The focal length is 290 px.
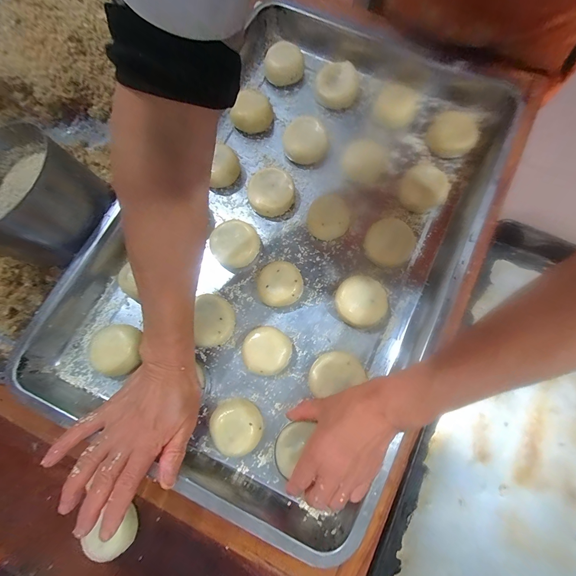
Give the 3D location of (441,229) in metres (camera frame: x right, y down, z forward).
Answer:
(0.199, -0.075, 0.360)

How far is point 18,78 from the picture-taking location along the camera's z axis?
0.448 m

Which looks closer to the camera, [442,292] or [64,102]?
[442,292]

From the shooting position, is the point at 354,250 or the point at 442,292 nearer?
the point at 442,292

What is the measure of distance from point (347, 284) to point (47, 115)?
1.695 ft

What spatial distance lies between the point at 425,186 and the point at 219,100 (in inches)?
11.02

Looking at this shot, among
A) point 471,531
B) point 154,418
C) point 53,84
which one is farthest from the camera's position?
point 53,84

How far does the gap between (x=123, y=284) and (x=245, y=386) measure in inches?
7.30

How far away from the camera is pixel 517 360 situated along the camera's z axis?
0.590 ft

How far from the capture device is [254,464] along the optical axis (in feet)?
0.995

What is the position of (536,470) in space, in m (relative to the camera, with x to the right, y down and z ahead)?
(0.347, 0.253, 0.366)

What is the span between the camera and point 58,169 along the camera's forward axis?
0.309 m

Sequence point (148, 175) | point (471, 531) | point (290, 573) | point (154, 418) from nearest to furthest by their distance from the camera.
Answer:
point (148, 175) → point (154, 418) → point (290, 573) → point (471, 531)

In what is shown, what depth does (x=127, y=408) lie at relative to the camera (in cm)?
27.7

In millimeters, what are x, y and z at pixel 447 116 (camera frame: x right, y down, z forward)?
(227, -242, 401)

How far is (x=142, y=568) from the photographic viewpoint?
304 mm

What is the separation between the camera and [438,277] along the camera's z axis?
12.84 inches

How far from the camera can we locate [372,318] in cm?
32.2

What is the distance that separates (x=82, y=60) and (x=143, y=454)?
1.831ft

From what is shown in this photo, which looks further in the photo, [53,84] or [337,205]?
[53,84]

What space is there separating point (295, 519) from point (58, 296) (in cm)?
34.5

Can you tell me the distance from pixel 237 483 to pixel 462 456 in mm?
305

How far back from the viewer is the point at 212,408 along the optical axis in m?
0.324
